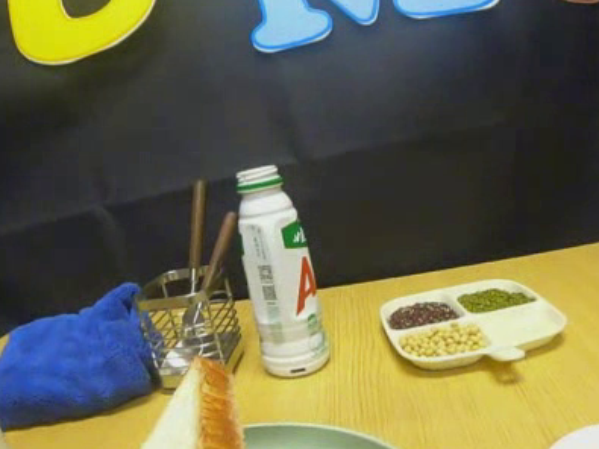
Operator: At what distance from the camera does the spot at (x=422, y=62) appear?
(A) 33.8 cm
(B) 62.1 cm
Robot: B
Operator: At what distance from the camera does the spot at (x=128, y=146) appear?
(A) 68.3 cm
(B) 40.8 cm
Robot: A
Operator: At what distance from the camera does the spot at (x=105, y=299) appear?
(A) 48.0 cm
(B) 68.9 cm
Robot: A
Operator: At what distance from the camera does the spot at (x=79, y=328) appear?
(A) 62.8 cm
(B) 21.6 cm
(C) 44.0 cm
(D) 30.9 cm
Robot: C
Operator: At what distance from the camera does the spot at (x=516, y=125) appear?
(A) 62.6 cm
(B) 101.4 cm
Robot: A
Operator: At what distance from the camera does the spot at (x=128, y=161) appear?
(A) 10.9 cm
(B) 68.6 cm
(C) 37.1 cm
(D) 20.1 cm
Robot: B
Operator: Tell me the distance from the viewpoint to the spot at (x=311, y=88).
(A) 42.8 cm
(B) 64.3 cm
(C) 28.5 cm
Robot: B
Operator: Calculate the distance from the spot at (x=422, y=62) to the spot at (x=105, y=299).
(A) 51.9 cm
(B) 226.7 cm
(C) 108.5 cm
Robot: A
